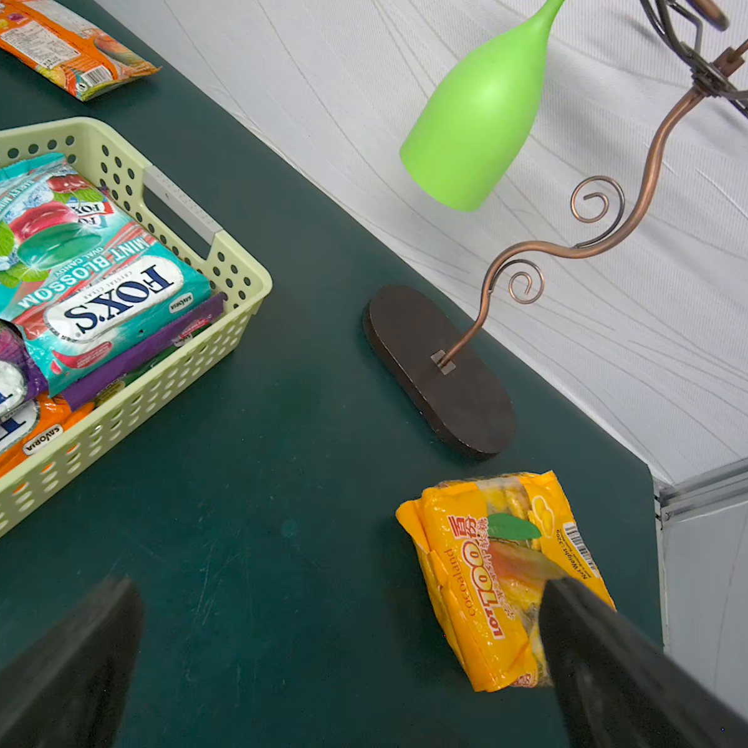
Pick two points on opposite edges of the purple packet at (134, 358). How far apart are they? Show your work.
Actual size: about 14.0 cm
Edge pixels: (67, 401), (224, 303)
Apparent size = sqrt((224 - 67)^2 + (401 - 303)^2) = 185 px
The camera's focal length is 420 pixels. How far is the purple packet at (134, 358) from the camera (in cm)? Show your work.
Depth = focal length * actual size / apparent size = 420 * 14.0 / 185 = 31.8 cm
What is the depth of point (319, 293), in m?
0.49
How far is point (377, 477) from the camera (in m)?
0.39
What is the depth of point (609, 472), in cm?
55.9
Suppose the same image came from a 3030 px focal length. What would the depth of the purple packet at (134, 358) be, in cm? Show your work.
Depth = focal length * actual size / apparent size = 3030 * 14.0 / 185 = 229.3 cm
